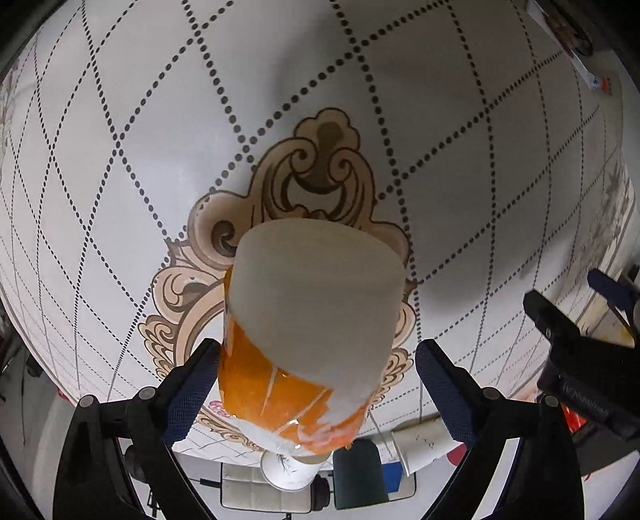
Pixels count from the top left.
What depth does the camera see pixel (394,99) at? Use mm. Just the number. 77
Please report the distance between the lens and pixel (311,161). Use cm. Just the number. 9.2
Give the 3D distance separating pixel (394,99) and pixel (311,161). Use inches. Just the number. 1.7
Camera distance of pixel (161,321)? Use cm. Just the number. 13.5
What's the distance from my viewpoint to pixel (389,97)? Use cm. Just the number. 7.7
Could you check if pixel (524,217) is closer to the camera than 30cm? Yes.
